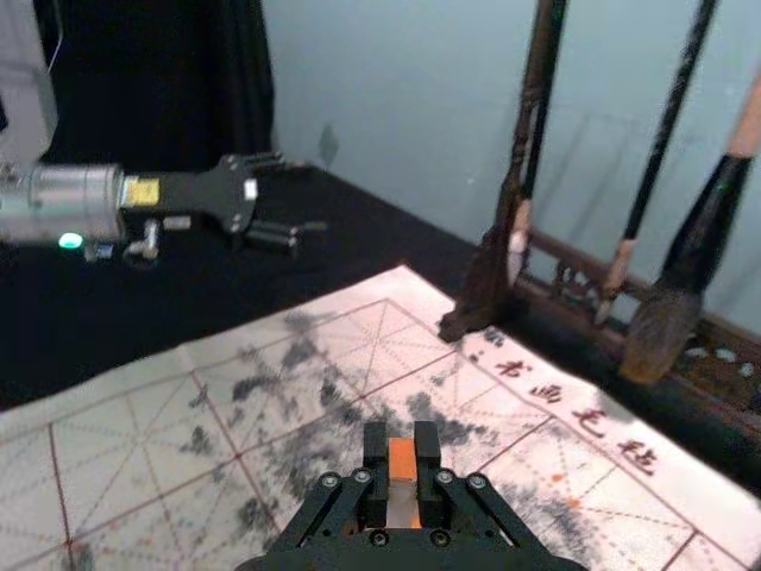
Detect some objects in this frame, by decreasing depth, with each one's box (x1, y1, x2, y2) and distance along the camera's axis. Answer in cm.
black curtain: [45, 0, 273, 170]; 80.7 cm
calligraphy brush: [507, 0, 567, 287]; 36.1 cm
white calligraphy practice sheet: [0, 266, 761, 571]; 30.8 cm
calligraphy brush: [595, 0, 717, 326]; 29.9 cm
calligraphy brush: [620, 70, 761, 383]; 26.2 cm

